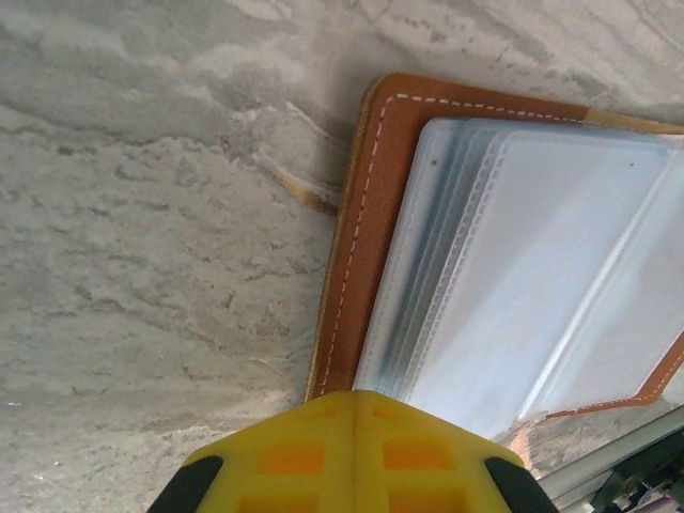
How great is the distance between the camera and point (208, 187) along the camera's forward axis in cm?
6.6

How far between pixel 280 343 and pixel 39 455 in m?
0.049

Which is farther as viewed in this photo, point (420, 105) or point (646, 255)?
point (646, 255)

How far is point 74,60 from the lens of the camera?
0.051m

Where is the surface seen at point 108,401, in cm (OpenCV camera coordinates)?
(-4.5, 2.7, 7.9)

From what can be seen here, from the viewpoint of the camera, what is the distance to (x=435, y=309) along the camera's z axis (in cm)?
8.8

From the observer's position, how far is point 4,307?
0.062 metres

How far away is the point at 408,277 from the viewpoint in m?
0.082

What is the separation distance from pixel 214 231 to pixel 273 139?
1.8 cm

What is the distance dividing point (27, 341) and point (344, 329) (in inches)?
2.13

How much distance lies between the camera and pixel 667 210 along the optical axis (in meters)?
0.107

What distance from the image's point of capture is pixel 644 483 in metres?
0.325

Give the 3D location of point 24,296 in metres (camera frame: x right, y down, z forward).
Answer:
(-0.049, 0.006, 0.062)

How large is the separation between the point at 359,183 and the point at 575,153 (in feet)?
0.140

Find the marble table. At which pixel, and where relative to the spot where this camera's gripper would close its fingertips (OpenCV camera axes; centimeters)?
(150,235), offset (-3.2, -3.8, -2.7)

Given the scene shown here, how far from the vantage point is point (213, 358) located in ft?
0.277

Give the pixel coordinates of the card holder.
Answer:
[369, 247]

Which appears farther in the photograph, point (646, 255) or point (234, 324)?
point (646, 255)
